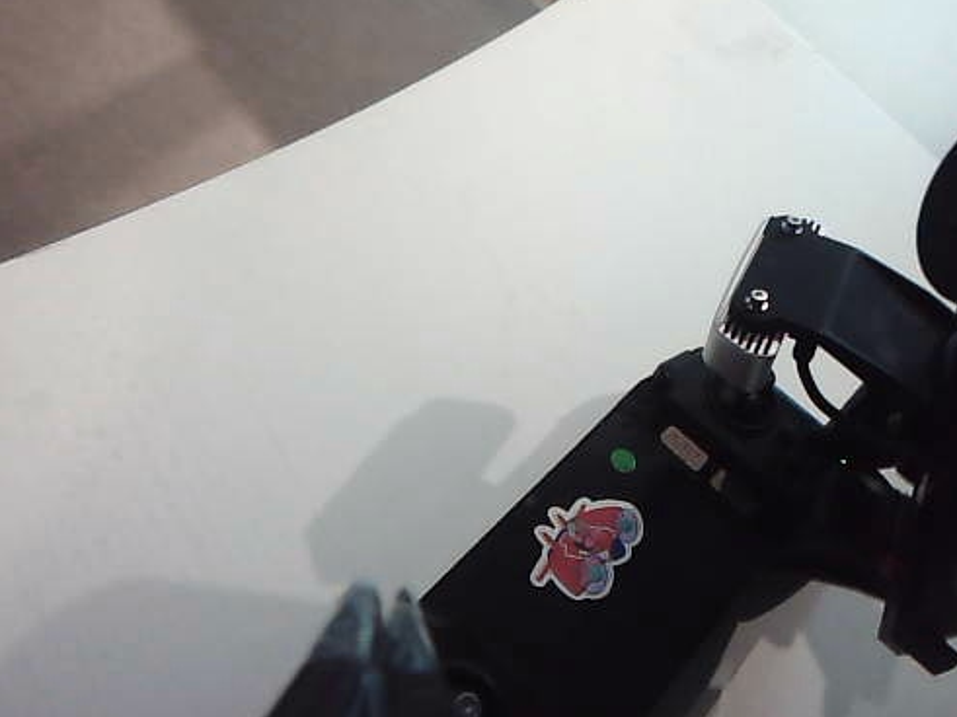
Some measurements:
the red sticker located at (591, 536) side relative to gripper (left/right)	right
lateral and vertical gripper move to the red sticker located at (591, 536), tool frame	right by 0.054 m, down by 0.169 m
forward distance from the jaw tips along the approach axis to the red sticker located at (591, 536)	0.178 m
